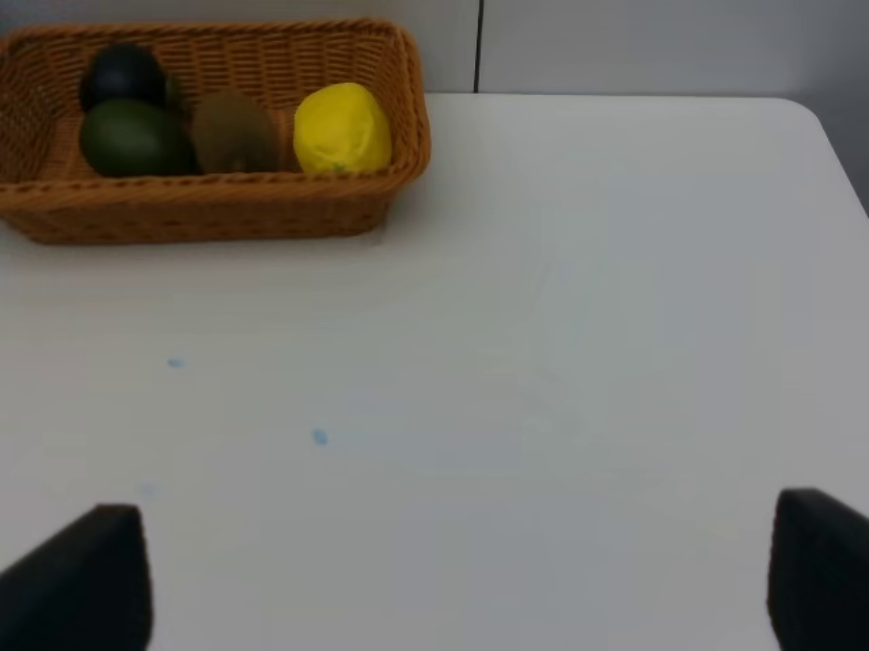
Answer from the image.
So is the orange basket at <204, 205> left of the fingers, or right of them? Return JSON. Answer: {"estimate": "left"}
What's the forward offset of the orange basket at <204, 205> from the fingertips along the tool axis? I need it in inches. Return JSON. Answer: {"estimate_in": 13.3}
